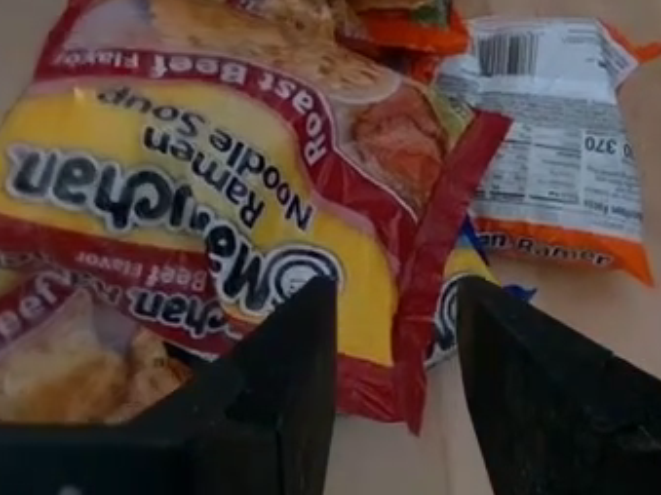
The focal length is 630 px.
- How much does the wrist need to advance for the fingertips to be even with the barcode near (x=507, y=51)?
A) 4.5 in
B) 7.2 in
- B
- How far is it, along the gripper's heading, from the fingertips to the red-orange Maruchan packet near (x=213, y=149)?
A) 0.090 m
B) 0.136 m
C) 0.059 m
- C
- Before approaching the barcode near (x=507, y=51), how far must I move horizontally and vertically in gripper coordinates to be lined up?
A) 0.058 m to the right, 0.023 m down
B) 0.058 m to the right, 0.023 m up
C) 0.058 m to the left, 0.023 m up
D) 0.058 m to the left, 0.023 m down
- B
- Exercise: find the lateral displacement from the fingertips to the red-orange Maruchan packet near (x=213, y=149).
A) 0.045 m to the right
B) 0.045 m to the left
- B
